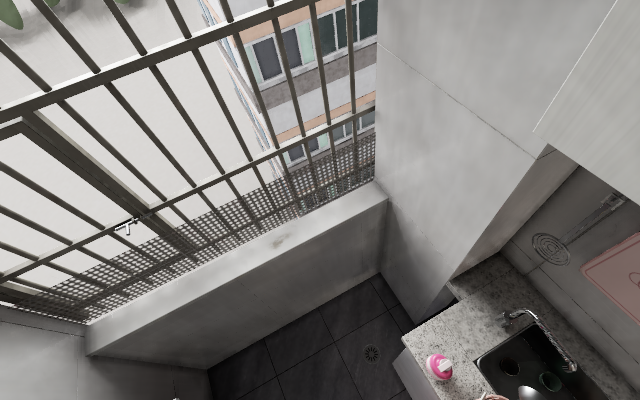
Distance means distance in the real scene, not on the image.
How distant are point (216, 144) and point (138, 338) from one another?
26.320 m

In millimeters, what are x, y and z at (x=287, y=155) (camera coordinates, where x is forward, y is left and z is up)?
(9127, 1034, 1416)

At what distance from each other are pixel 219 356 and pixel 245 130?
25.978 m

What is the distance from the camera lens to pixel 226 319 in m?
1.443

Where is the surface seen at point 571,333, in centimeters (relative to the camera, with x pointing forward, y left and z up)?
(96.2, -84.3, -44.8)

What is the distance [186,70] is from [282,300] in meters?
38.378

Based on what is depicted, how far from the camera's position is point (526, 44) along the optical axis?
45.1 cm

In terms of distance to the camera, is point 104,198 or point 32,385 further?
point 104,198

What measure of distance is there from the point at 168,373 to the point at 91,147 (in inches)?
1351.00

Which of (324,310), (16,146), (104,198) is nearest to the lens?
(324,310)

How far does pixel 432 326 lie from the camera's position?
103.0 cm

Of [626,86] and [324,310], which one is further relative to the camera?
[324,310]

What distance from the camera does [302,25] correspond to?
645.7 cm

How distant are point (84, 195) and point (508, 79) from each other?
31196 mm

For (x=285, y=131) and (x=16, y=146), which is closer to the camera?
(x=285, y=131)

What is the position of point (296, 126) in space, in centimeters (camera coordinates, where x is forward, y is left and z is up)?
(849.3, 69.6, 217.7)

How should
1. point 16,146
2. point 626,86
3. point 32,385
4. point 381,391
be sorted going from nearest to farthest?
1. point 626,86
2. point 32,385
3. point 381,391
4. point 16,146

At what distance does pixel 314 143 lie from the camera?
9349 mm

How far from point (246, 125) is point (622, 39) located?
27.817 meters

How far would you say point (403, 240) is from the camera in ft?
4.432

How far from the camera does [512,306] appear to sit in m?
1.030

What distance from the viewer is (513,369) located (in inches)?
41.41

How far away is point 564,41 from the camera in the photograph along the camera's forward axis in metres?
0.404
